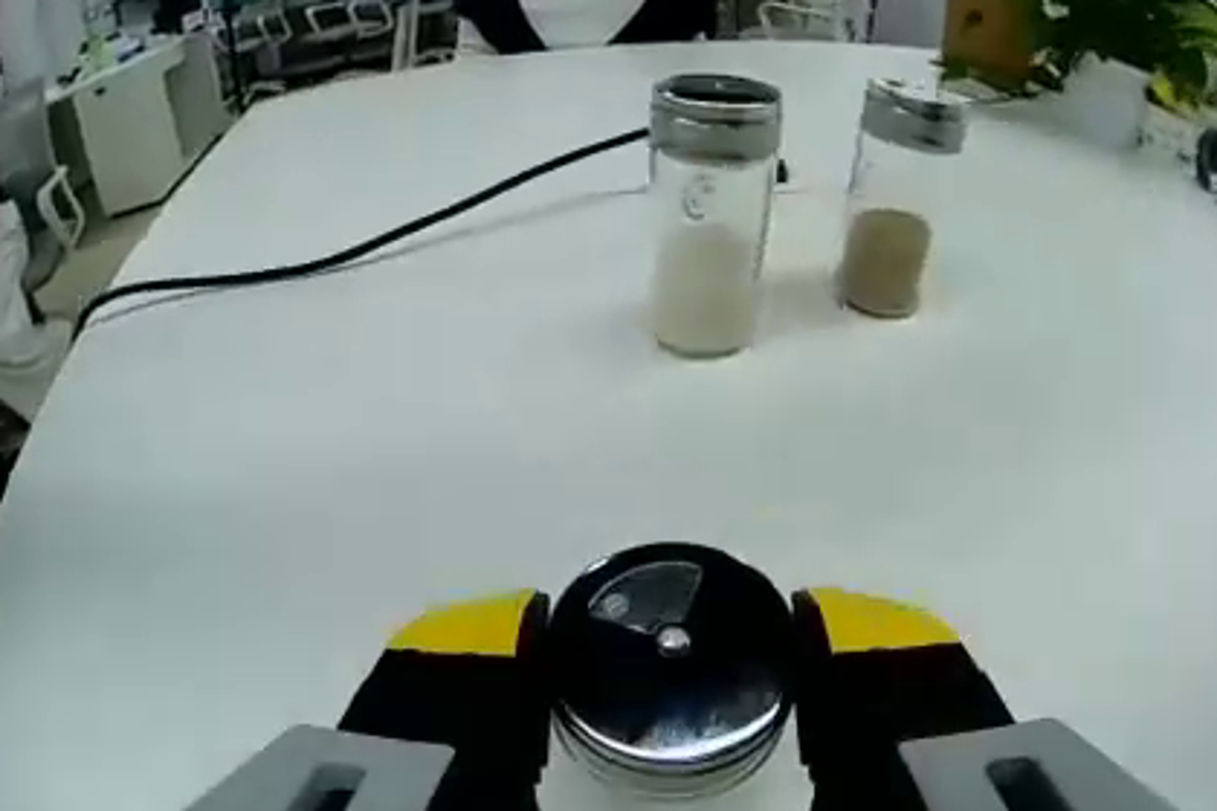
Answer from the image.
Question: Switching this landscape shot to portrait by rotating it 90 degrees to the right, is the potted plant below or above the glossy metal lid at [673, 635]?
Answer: below

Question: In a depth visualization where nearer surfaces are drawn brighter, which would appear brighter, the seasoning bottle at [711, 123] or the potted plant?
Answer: the seasoning bottle

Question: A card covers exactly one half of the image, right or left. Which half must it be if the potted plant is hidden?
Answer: right

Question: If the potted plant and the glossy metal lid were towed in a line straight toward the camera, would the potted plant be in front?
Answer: no

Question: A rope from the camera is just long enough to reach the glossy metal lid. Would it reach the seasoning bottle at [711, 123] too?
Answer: no

